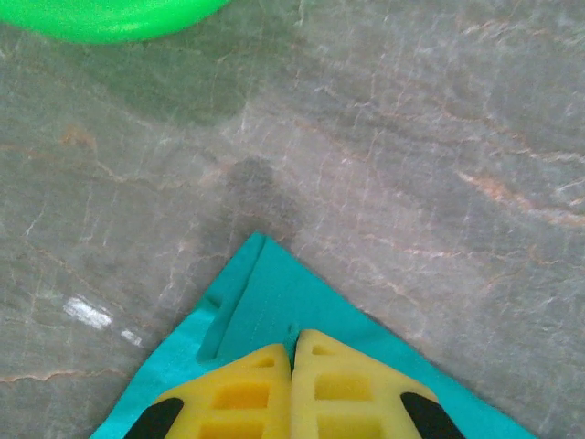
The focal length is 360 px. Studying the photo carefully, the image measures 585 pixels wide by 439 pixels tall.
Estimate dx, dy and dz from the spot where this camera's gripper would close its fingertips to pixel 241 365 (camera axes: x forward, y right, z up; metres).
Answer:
(-0.017, -0.011, 0.004)

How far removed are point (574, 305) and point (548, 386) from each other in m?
0.057

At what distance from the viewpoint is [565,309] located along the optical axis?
0.767ft

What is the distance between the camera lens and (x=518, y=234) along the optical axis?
0.224 m

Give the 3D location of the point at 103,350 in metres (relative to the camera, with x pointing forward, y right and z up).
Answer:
(0.203, -0.105, -0.074)

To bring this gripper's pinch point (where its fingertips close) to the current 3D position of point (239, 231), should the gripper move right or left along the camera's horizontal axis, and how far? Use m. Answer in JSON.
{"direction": "left", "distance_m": 0.029}

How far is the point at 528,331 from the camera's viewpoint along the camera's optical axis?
0.763ft

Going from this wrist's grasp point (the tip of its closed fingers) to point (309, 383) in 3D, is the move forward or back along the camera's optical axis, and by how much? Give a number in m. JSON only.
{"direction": "back", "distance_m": 0.026}

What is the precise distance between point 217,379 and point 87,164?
0.163 metres

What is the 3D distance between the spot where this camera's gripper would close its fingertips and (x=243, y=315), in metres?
0.112

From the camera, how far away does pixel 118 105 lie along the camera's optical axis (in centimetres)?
18.9

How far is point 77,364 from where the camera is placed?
202mm

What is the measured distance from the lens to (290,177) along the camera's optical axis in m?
0.204

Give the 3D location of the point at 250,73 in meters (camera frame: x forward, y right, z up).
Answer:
(0.195, -0.020, 0.080)

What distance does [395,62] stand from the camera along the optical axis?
0.665ft

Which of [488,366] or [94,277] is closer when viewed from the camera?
[94,277]

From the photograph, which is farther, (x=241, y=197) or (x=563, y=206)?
(x=563, y=206)

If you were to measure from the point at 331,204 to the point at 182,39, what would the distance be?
4.71 inches

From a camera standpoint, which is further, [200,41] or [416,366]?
[416,366]

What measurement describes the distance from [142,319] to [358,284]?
0.417 feet

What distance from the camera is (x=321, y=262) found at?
0.211m

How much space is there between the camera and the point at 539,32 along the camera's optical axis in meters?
0.210

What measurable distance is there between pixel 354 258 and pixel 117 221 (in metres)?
0.135

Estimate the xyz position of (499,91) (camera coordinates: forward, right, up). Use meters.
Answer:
(0.212, 0.126, 0.076)

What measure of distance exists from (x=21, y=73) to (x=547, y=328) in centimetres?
34.4
